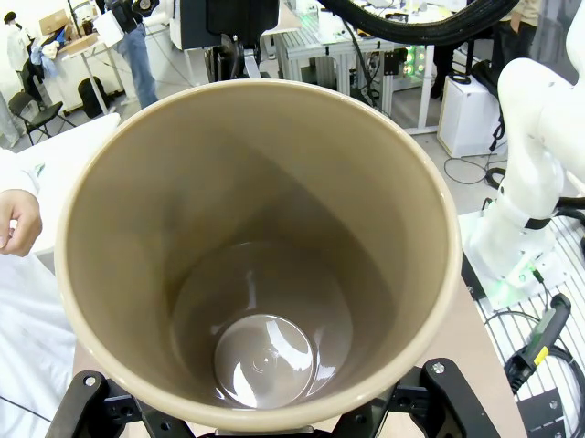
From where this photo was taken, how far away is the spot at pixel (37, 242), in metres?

0.632 metres

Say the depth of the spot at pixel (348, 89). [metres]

1.838 metres

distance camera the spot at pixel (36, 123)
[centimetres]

231.0 centimetres

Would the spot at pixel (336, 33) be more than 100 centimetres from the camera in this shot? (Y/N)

Y

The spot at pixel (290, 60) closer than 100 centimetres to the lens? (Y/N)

N

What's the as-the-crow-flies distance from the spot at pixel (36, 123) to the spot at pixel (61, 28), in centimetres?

128.0 centimetres

